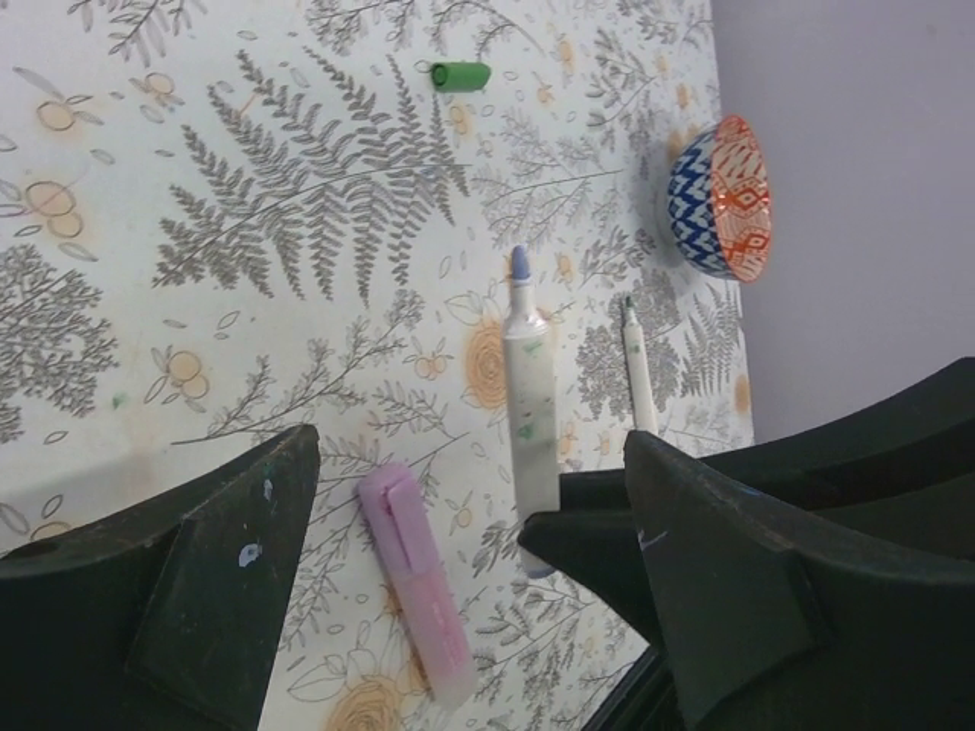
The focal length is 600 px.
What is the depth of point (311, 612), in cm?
22.7
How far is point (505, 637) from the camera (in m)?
0.311
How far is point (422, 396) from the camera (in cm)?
27.0
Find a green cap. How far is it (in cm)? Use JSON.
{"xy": [459, 75], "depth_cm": 27.8}
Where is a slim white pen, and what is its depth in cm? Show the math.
Location: (526, 338)
Edges: (506, 386), (553, 382)
Apparent span = sqrt((553 - 506)**2 + (386 - 382)**2) = 47 px
Actual span ~ 1.2 cm
Distance from the camera = focal length * actual span / apparent span = 600 * 1.2 / 47 = 15.3 cm
